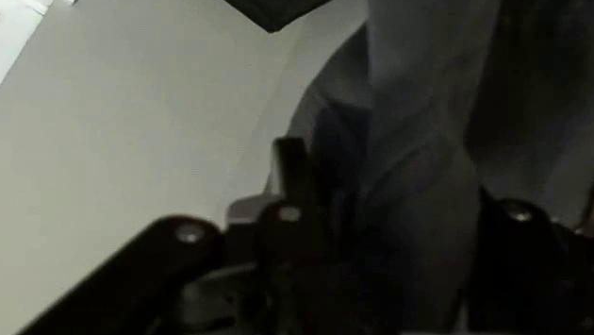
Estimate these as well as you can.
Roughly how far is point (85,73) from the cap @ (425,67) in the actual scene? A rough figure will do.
My estimate is 1.54 meters.
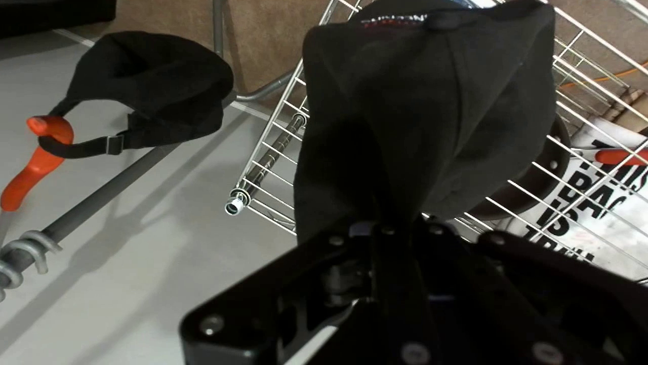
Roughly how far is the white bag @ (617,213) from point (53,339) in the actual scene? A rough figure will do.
My estimate is 0.97 meters.
